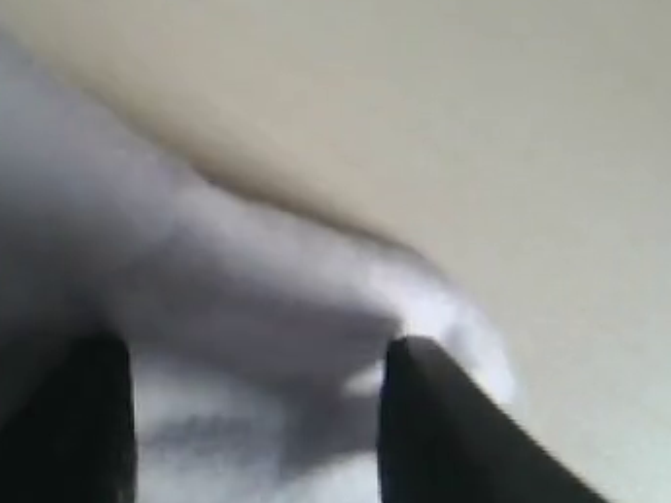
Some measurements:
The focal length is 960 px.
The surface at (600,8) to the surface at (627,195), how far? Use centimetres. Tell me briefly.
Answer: I'd say 2.6 cm.
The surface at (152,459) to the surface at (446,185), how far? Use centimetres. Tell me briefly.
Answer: I'd say 5.1 cm.
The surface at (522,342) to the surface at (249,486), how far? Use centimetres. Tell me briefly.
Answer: I'd say 4.2 cm.
